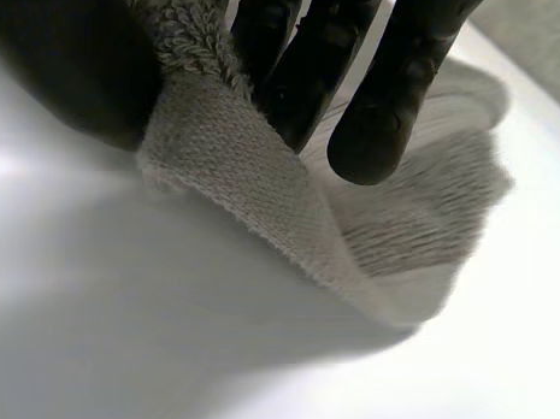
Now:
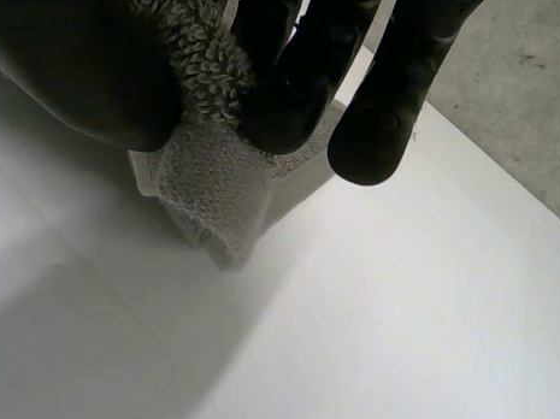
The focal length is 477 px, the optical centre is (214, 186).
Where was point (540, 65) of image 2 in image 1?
out of view
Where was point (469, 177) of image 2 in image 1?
out of view
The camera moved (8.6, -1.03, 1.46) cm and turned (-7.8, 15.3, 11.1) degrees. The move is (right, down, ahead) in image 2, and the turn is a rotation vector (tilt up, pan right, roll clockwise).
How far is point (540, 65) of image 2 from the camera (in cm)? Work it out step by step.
Same point in image 1: out of view, so can't triangulate
Depth: about 53.2 cm
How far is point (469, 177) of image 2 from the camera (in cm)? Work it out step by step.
Same point in image 1: out of view, so can't triangulate
Depth: about 50.0 cm
